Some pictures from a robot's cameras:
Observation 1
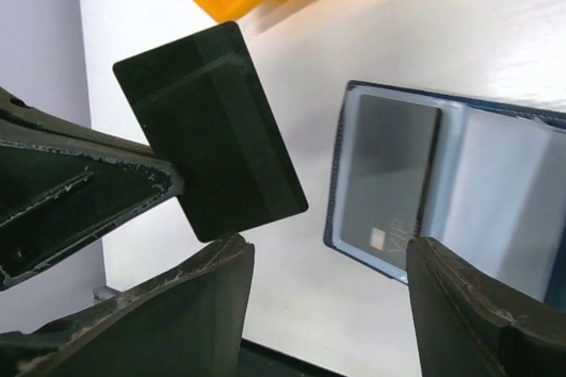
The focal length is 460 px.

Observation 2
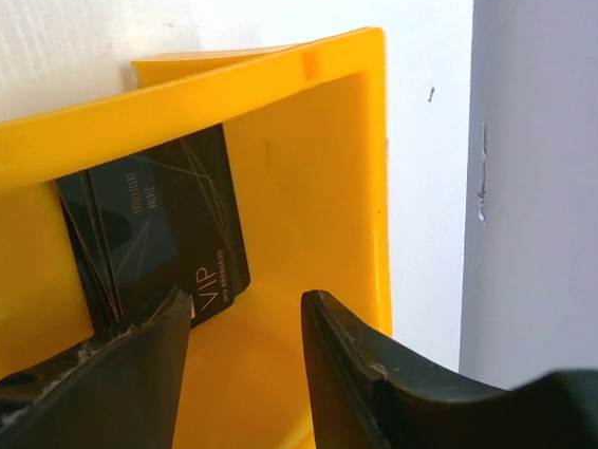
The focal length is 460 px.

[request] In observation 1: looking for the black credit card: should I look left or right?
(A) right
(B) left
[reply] (A)
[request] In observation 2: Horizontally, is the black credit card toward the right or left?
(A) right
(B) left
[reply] (B)
